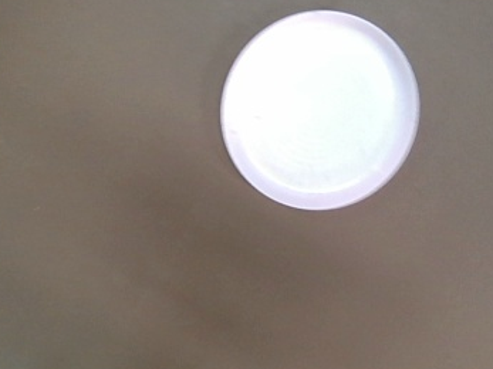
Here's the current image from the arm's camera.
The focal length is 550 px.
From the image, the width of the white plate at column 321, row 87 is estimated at 7 inches.
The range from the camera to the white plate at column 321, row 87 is 21 inches.
